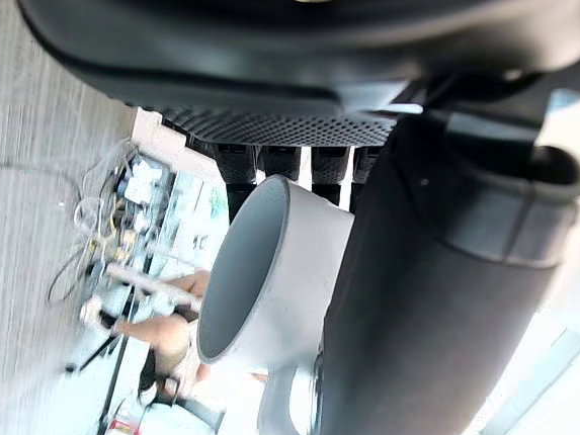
Q1. Give me the range from the camera to point (413, 111).
A. 5.1 cm B. 1.7 cm C. 3.5 cm D. 2.5 cm
A1. A

Q2. distance from camera to point (328, 416)?
A. 6.5 cm B. 3.2 cm C. 1.6 cm
A2. A

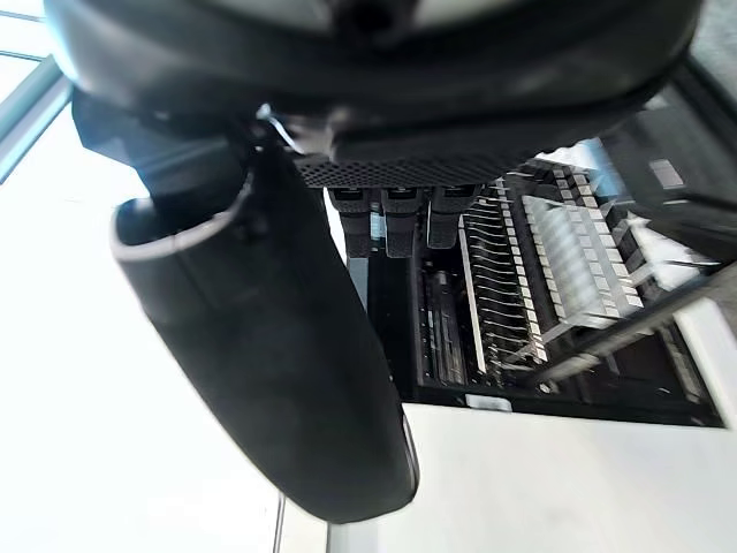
Q3. Give me the range from the camera to point (644, 316).
A. 13.0 cm B. 21.2 cm C. 34.5 cm
A3. C

Q4. distance from camera to point (222, 113)?
A. 8.6 cm B. 1.4 cm C. 2.6 cm D. 4.7 cm
A4. D

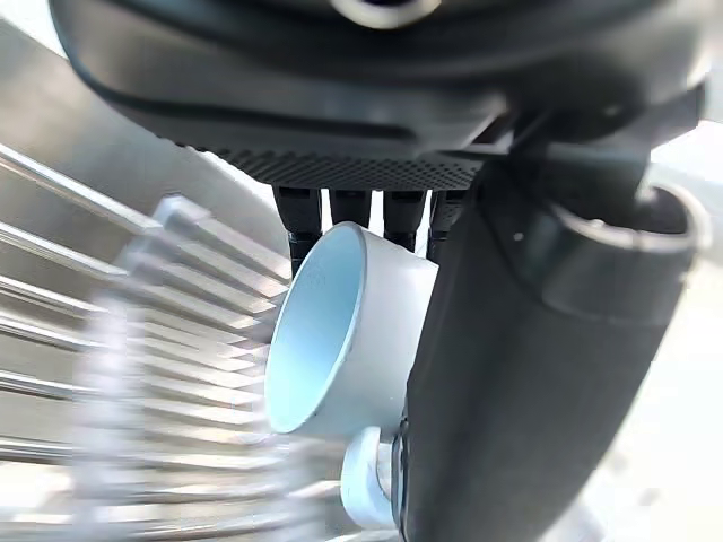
Q5. Give me the range from the camera to the handle at (367, 492).
A. 9.1 cm B. 17.9 cm C. 4.6 cm
A5. A

Q6. distance from camera to point (412, 351)?
A. 10.3 cm B. 21.7 cm
A6. A

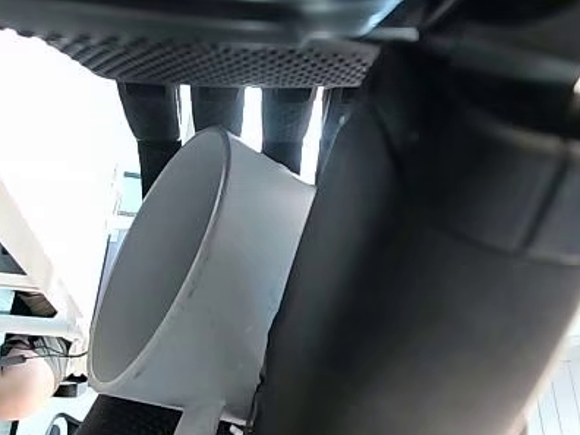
Q7. Give me the range from the camera to the cup at (188, 281).
A. 26.8 cm B. 8.7 cm C. 15.3 cm
A7. B

Q8. distance from camera to point (236, 403)?
A. 9.7 cm B. 17.5 cm C. 5.4 cm
A8. A

